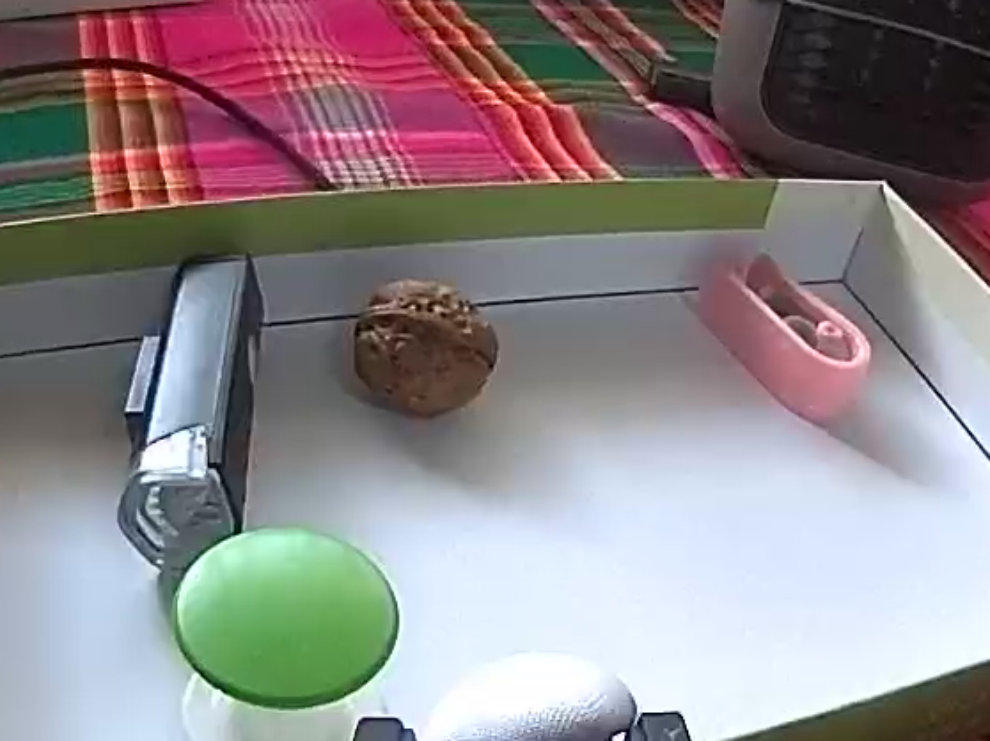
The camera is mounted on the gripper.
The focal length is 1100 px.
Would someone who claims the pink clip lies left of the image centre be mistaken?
Yes

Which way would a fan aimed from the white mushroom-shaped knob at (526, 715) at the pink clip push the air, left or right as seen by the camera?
Right

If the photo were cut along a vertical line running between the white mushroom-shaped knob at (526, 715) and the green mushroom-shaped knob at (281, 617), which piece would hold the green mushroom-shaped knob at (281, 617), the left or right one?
Left

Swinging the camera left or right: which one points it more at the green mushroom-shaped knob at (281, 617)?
Left

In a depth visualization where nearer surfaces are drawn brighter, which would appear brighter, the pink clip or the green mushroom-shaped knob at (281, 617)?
The green mushroom-shaped knob

